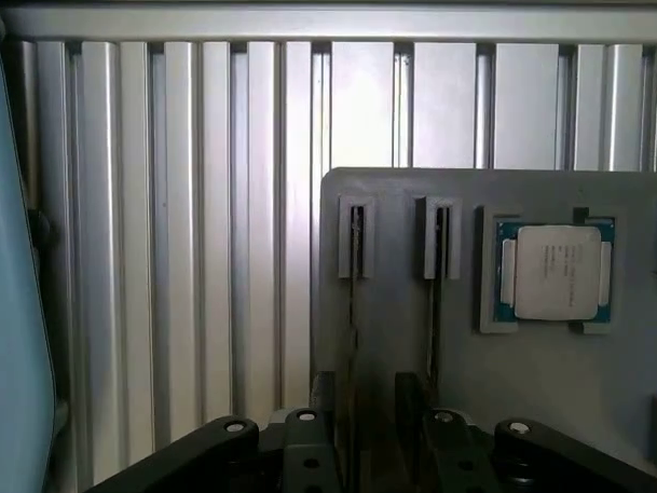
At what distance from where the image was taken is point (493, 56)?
206 mm

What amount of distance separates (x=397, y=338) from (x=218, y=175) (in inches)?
4.61

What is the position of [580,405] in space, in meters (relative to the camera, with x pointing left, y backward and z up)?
(-0.123, -0.202, -0.077)

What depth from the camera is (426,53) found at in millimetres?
204

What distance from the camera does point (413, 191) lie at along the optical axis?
20.0cm

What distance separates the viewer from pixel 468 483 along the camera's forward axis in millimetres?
76

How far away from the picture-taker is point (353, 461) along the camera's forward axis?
19.5 centimetres

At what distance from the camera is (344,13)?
0.204 metres

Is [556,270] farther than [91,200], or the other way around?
[91,200]

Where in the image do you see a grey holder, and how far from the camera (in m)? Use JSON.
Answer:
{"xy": [387, 260], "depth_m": 0.201}

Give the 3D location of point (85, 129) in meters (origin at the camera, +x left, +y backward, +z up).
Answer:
(0.118, -0.208, 0.057)

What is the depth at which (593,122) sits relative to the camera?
0.671 feet

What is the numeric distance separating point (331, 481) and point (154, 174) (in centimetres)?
17.6

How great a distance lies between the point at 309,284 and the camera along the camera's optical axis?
0.207 meters

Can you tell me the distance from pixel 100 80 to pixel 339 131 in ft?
0.387

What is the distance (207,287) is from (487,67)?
0.175 metres

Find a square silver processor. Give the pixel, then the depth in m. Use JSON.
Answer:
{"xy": [557, 273], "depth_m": 0.186}
